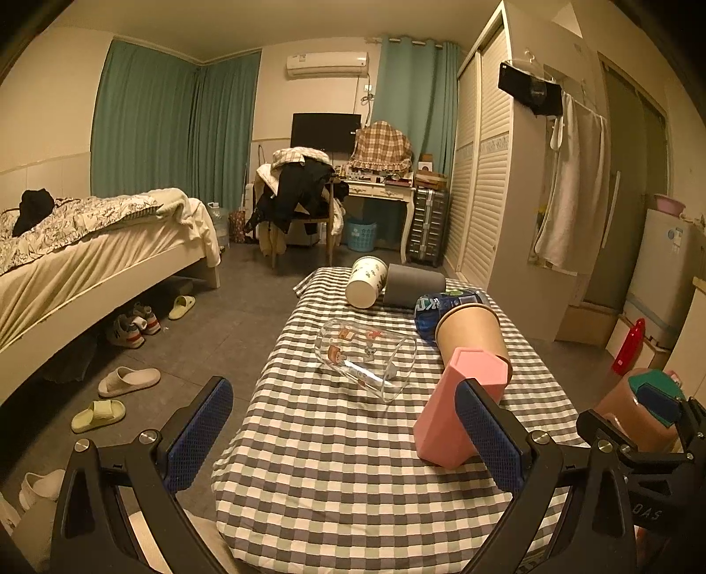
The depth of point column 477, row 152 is 1.63 meters.
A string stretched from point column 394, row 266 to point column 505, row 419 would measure 0.39 meters.
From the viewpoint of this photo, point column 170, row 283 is 1.56 meters away.
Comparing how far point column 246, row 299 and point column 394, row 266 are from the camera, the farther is point column 246, row 299.
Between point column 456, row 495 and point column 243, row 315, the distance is 1.39 meters.
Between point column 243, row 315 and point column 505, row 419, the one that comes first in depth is point column 505, row 419.
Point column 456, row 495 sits 0.17 meters from the camera.
